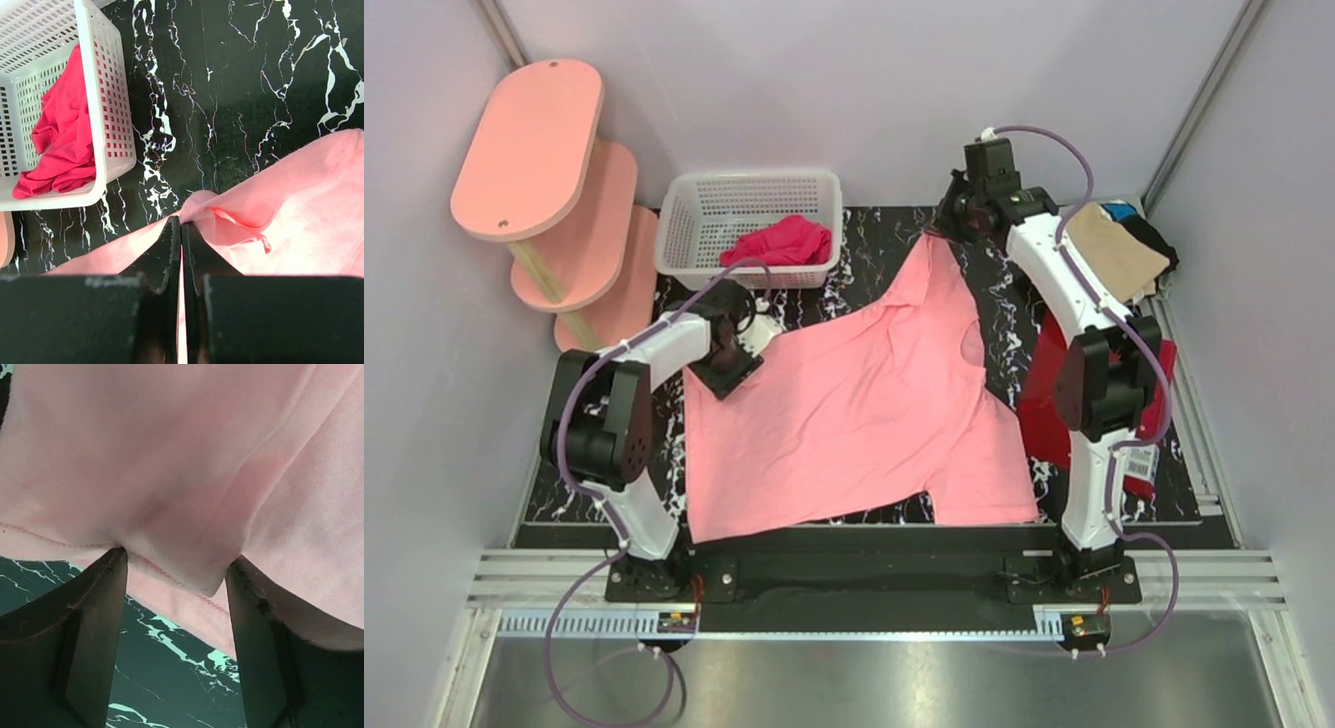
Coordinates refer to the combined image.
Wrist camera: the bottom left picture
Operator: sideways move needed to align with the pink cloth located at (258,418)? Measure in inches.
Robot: 1.0 inches right
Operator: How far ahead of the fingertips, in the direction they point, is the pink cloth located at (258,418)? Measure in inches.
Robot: approximately 0.6 inches
